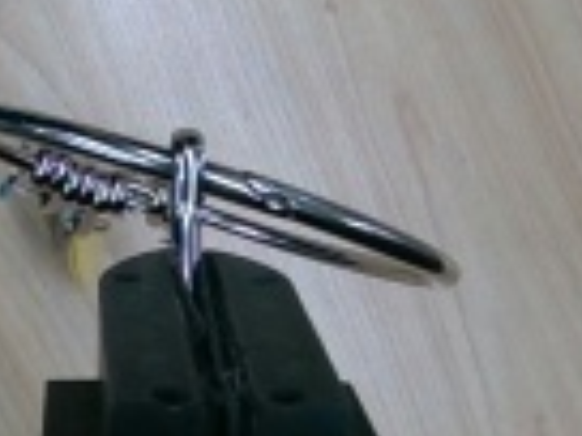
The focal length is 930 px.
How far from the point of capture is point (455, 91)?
314 mm

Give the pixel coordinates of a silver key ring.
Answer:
(173,185)

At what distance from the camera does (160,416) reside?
0.08 metres

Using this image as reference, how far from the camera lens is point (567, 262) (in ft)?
1.07

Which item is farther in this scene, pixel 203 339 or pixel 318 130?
pixel 318 130

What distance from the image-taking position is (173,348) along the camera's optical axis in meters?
0.09

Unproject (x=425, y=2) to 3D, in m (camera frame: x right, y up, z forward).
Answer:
(0.040, 0.067, 0.310)

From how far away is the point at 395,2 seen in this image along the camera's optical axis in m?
0.31

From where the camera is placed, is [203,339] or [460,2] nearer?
[203,339]

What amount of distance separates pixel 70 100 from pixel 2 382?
91 millimetres

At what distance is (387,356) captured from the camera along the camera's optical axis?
0.31 m

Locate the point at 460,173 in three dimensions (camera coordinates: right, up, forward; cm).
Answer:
(5.2, 1.4, 31.5)

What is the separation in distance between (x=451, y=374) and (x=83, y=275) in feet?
0.41

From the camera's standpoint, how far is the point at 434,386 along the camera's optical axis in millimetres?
316

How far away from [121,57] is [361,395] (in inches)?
5.22

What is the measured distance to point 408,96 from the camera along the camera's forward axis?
30.9 centimetres

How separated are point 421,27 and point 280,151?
0.06 m
